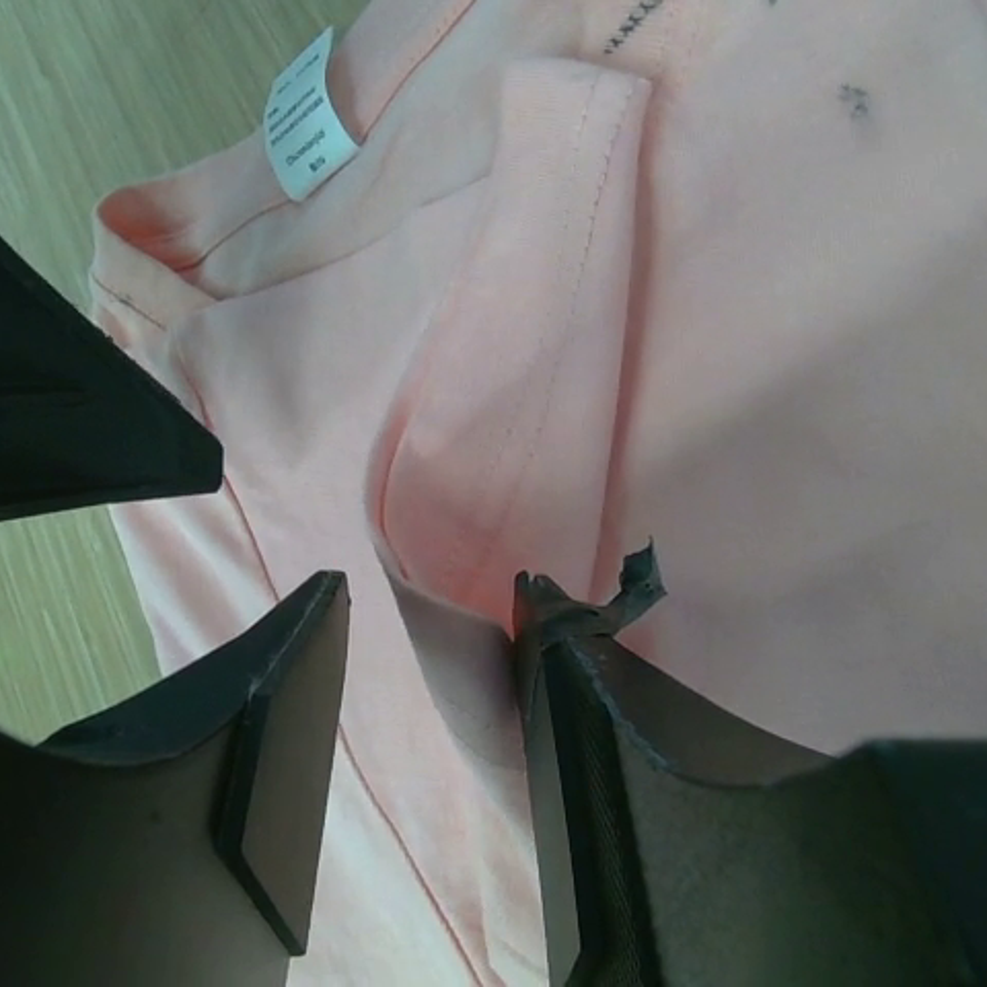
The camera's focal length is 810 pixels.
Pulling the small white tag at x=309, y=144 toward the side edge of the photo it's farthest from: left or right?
Right
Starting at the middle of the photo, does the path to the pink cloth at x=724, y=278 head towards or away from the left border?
Away from
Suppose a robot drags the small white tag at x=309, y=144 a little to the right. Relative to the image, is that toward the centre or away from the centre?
Toward the centre
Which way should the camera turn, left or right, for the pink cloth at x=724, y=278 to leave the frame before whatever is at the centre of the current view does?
Left
